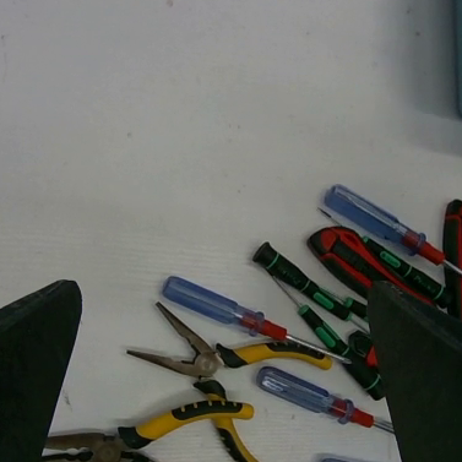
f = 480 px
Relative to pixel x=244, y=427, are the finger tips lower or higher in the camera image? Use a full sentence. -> In the camera image, the finger tips appear higher than pixel x=244, y=427.
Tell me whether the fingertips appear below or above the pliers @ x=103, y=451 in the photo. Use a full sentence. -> The fingertips appear above the pliers @ x=103, y=451 in the photo.
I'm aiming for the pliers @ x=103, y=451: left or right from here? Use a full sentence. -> The pliers @ x=103, y=451 lie to the gripper's left.
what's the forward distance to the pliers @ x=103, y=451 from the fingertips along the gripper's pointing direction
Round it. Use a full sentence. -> Looking down the gripper's axis, the fingertips are behind the pliers @ x=103, y=451 by 1 centimetre.
